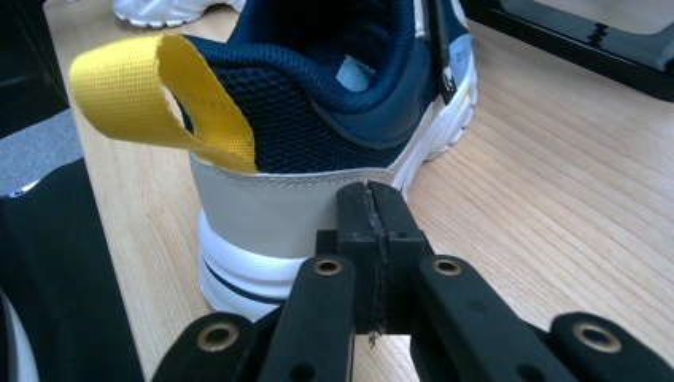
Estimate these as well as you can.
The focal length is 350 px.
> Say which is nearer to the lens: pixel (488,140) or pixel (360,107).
pixel (360,107)
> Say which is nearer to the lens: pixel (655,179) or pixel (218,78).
pixel (218,78)
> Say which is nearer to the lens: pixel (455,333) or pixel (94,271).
pixel (455,333)
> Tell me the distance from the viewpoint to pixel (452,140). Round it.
18 centimeters
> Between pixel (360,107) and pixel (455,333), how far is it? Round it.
7 centimeters
